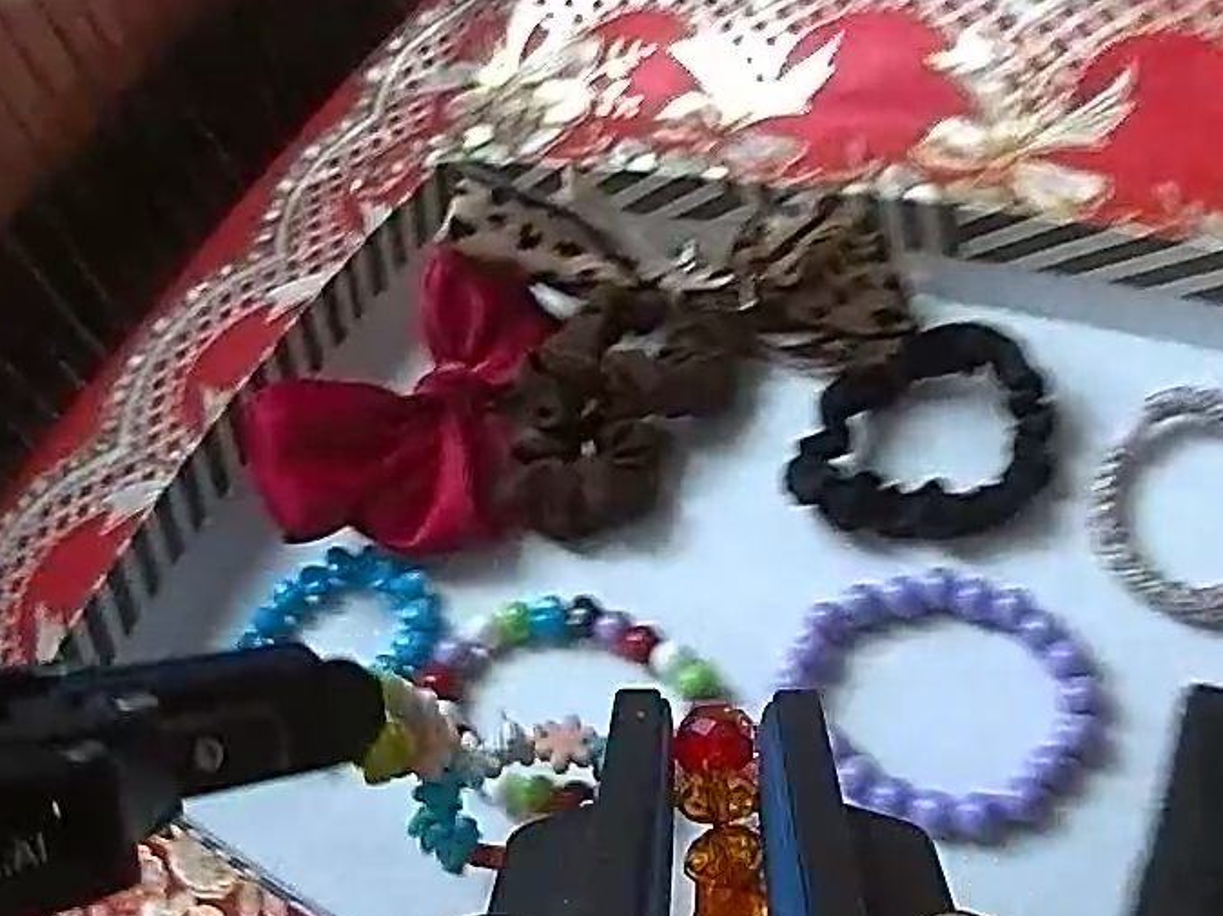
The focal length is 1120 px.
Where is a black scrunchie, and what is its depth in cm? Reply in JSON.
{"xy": [857, 503], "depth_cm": 26.8}
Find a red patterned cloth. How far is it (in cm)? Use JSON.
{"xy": [1220, 53], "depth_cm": 32.4}
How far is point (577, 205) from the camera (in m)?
0.356
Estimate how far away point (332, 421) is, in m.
0.304
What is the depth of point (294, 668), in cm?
18.2
